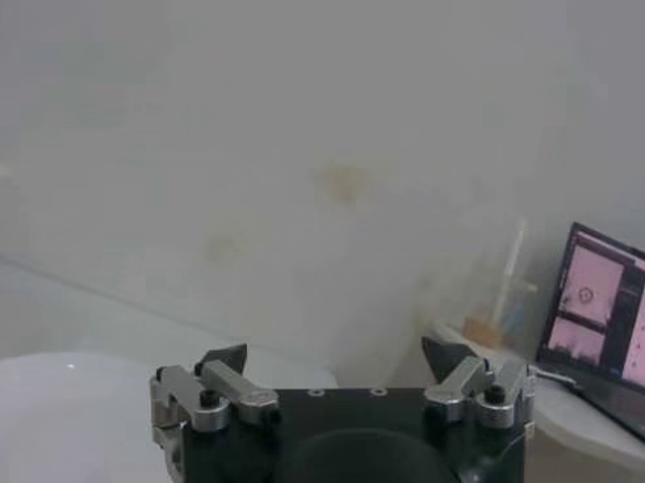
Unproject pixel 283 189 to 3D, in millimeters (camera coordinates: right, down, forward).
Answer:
(-66, -86, 725)

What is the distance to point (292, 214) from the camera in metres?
0.73

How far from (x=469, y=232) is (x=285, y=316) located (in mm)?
368

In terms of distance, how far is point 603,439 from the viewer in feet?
1.55

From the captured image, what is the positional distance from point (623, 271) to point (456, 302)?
31.7 cm

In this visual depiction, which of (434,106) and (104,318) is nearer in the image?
(104,318)

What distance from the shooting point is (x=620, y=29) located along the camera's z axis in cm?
79.2

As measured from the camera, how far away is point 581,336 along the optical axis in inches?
30.00

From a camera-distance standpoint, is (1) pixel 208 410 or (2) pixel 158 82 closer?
(1) pixel 208 410

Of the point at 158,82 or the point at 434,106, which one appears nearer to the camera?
the point at 158,82

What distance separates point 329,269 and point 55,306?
1.387 ft

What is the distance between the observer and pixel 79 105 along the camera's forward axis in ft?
2.17

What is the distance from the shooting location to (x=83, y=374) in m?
0.45

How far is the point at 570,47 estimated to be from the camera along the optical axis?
0.78 m

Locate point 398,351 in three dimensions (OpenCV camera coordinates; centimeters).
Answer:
(14.3, 20.6, 81.3)

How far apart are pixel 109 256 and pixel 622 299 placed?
91.0cm

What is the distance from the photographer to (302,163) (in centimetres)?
72.4
